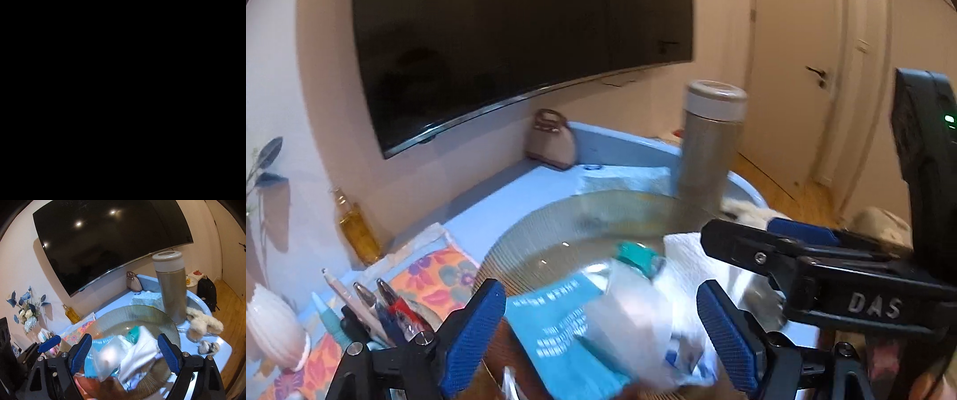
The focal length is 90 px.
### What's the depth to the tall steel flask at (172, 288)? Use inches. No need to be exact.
The distance from the camera to the tall steel flask at (172, 288) is 7 inches.

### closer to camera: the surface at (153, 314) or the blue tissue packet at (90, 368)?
Of the surface at (153, 314) and the blue tissue packet at (90, 368), the shallower in depth is the blue tissue packet at (90, 368).

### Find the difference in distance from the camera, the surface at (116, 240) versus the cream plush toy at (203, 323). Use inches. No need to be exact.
With the cream plush toy at (203, 323) set to zero depth, the surface at (116, 240) sits at 6 inches.

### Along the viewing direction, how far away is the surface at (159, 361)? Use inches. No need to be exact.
The distance between the camera and the surface at (159, 361) comes out to 7 inches.

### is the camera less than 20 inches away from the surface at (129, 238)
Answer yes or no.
Yes

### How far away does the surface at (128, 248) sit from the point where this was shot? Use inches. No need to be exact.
Along the camera's viewing axis, the surface at (128, 248) is 14 inches out.

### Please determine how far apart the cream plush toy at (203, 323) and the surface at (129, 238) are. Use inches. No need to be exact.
The estimated distance from the surface at (129, 238) to the cream plush toy at (203, 323) is 17 inches.

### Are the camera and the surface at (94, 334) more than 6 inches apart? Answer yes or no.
Yes

